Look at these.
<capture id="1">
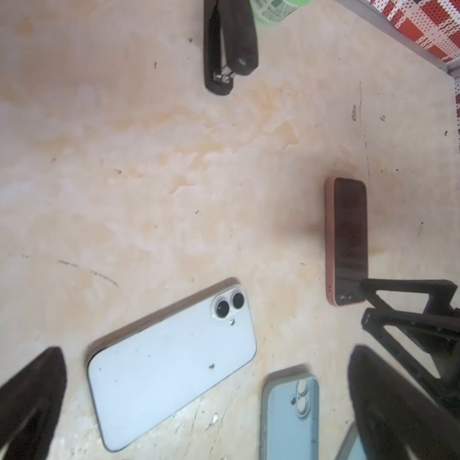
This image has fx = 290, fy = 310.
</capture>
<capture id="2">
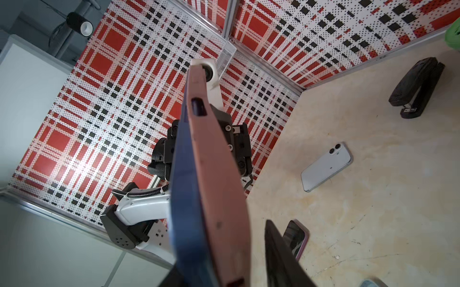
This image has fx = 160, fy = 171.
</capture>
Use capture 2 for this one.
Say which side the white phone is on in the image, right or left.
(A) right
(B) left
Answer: (A)
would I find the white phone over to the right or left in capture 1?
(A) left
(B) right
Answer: (A)
